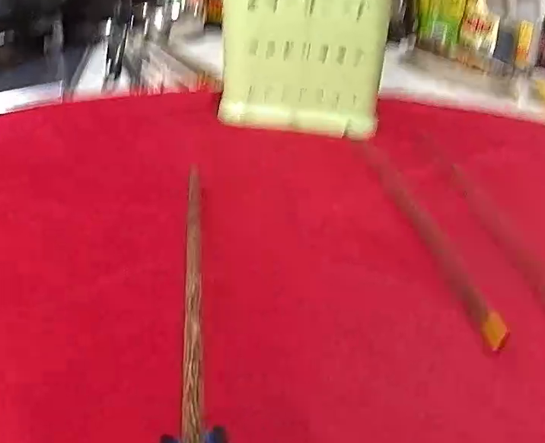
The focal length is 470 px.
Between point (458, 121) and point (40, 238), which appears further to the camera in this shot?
point (458, 121)

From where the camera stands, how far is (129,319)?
0.644 feet

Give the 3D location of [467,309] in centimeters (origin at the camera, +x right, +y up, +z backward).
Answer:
(10.3, -4.0, -22.7)

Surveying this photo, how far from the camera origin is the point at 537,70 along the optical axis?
33.91 inches

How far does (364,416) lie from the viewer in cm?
16.7

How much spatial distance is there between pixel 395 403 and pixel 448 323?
6.2 cm

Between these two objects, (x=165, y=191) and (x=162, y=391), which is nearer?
(x=162, y=391)

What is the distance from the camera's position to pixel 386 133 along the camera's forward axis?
16.54 inches

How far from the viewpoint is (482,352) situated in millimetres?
204

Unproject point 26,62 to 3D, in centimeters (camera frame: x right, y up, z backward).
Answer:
(-33.2, 24.7, -58.2)

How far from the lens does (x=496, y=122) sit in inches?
20.57

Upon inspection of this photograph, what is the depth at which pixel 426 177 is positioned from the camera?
1.158 ft

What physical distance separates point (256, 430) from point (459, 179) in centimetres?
28.2

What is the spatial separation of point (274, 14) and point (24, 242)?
26.1 cm

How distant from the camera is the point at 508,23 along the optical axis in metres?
0.85

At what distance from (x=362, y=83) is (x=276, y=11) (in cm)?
9.3

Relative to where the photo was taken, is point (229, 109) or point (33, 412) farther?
point (229, 109)

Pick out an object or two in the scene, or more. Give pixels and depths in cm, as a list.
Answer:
- pale green holder [299, 52]: 37.7 cm
